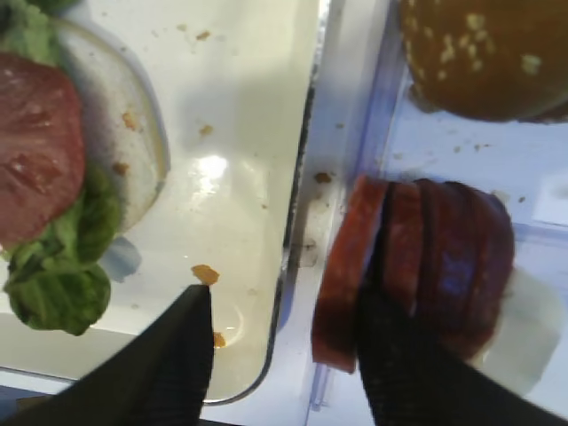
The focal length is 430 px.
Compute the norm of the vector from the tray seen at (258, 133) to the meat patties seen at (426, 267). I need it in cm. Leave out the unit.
8.1
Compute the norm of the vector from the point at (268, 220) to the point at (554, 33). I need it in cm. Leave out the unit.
12.4
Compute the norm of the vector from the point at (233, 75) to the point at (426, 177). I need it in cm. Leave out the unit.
8.4
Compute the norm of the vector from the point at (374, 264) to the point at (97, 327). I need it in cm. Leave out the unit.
14.6
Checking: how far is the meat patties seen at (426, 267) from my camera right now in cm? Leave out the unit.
12.2
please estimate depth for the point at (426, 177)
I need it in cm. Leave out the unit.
17.2
